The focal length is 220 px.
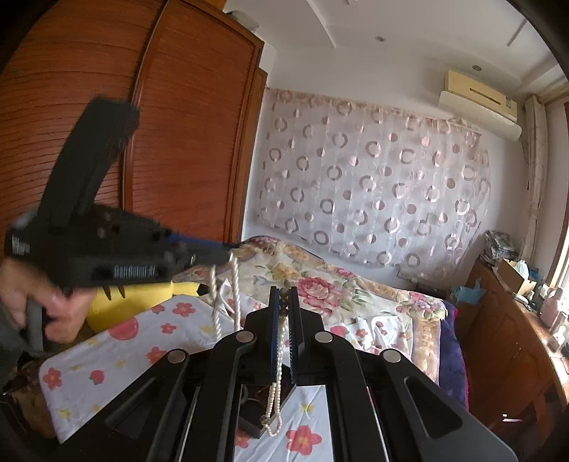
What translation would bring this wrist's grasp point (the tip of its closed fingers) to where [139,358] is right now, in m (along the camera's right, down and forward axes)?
(-0.277, 0.191, 0.179)

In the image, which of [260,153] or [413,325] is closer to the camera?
[413,325]

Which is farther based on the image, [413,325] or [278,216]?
[278,216]

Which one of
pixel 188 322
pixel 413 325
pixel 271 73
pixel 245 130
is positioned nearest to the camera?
pixel 188 322

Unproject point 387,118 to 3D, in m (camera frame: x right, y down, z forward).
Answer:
(0.919, -1.073, 1.572)

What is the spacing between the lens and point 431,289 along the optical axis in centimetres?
167.0

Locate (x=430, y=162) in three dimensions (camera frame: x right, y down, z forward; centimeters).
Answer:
(126.9, -66.4, 149.7)

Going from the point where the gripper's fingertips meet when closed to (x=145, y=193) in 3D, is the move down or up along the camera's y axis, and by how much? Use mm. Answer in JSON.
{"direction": "up", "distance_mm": 236}

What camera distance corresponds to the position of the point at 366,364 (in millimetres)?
66

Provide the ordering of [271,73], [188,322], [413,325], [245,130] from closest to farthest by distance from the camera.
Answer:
[188,322]
[413,325]
[245,130]
[271,73]

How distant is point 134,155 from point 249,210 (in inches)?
69.39

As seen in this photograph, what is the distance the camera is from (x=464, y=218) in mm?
1441

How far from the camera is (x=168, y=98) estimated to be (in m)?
0.696

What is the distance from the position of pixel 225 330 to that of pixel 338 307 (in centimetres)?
70.7

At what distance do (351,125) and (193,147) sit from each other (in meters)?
1.446

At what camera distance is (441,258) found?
63.70 inches

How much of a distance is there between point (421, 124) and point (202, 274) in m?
2.031

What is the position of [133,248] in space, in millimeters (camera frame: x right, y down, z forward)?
(-84, 5, 102)

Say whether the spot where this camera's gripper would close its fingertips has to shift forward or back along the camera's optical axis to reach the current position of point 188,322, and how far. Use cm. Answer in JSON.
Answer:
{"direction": "forward", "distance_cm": 30.9}

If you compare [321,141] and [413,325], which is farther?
[321,141]

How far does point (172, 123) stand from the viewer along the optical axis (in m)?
0.776

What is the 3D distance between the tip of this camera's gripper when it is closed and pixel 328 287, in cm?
111.0

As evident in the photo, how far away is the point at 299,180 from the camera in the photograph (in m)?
2.091

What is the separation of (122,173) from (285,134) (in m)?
1.701

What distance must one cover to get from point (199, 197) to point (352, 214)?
1.378 metres

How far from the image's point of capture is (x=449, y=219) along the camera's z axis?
4.981 ft

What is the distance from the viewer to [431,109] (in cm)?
135.5
